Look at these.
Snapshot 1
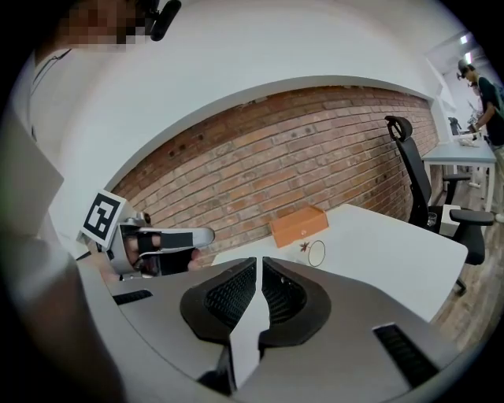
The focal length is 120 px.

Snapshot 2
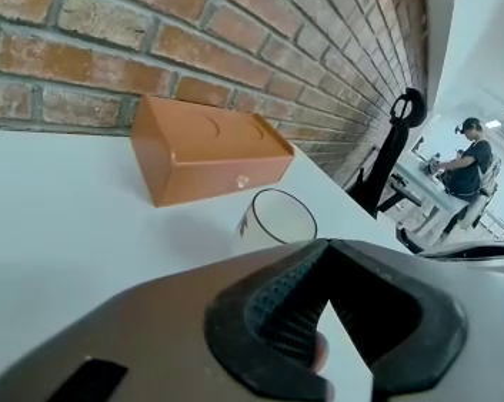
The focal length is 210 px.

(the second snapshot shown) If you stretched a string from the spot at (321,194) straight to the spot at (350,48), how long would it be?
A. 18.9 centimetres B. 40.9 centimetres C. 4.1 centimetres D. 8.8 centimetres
B
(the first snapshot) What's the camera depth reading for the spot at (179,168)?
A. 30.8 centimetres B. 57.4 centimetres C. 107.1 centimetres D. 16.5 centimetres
B
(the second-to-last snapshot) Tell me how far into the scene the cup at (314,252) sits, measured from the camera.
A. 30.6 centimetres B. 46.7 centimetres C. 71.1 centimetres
A
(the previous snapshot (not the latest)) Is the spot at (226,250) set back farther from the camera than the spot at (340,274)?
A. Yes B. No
A
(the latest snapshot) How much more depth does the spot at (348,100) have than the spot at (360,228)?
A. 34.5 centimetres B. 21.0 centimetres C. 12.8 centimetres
B
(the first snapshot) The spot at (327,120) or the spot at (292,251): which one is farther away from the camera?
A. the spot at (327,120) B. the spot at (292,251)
A
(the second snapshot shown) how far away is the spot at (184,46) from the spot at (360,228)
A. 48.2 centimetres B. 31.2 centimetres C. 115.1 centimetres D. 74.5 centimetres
A
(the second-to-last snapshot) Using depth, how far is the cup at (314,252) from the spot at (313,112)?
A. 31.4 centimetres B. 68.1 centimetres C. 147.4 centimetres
B
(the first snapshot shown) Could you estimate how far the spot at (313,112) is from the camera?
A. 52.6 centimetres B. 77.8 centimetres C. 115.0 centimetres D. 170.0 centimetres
A
